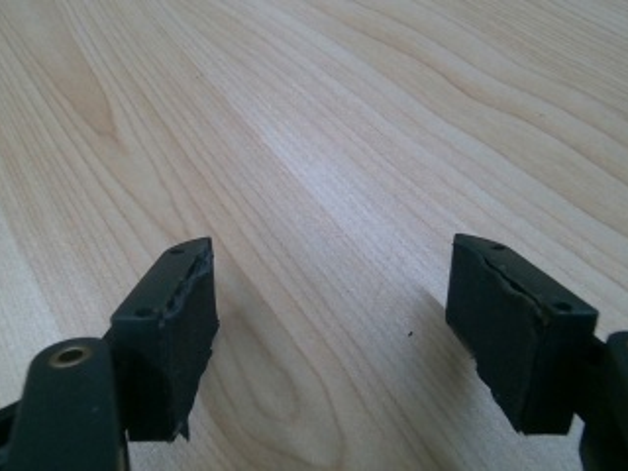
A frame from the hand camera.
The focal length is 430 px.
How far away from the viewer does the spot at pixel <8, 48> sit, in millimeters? about 161 millimeters
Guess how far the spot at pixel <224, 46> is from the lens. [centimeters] about 16.3 centimeters
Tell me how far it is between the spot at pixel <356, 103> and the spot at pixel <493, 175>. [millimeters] about 52 millimeters
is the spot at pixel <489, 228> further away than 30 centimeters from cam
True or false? false
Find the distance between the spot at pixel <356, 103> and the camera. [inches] about 5.9 inches
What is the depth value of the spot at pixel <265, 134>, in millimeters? about 140 millimeters
